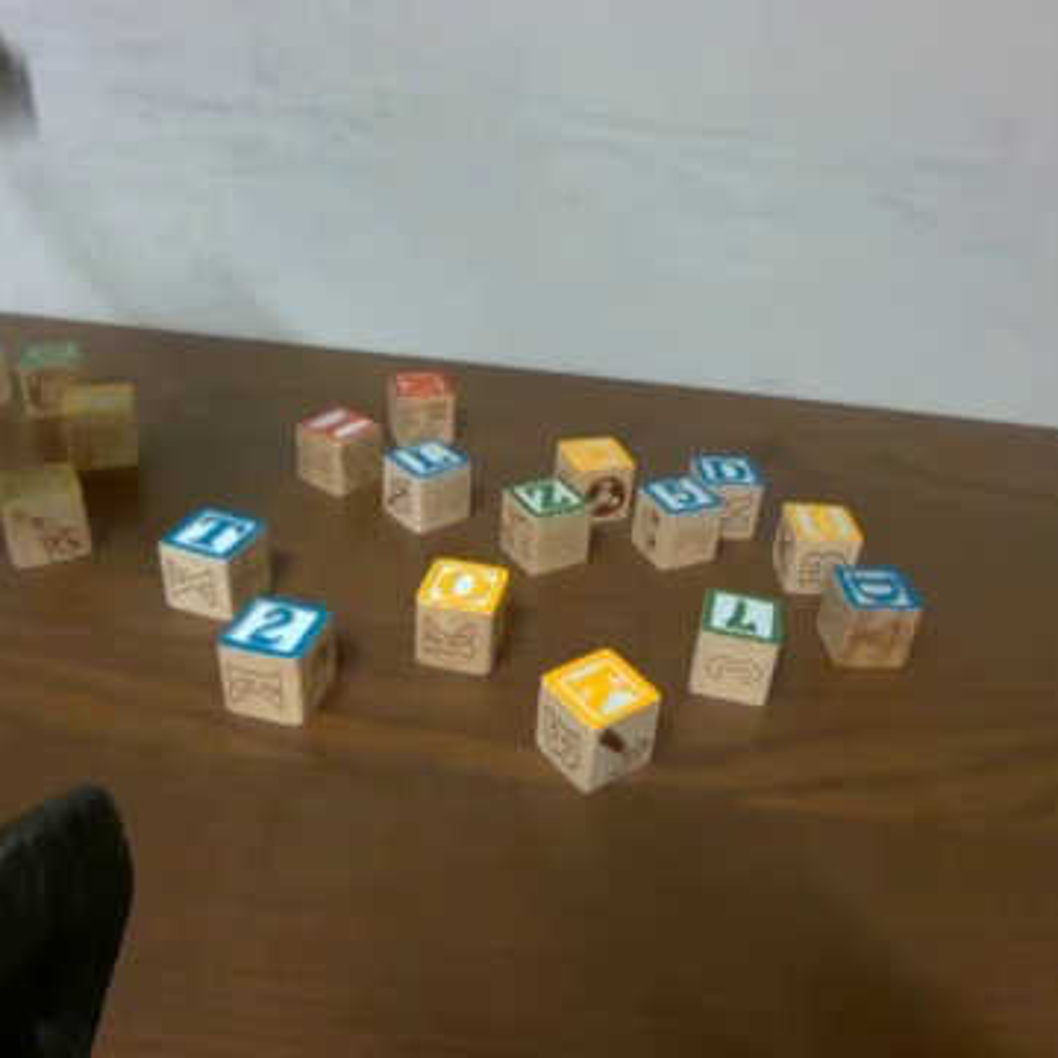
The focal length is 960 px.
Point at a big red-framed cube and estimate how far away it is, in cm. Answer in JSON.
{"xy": [336, 439], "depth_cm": 44.7}
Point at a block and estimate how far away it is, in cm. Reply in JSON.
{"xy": [598, 703], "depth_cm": 30.9}
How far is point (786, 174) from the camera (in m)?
0.55
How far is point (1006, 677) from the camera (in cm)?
39.4
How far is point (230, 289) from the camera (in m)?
0.60
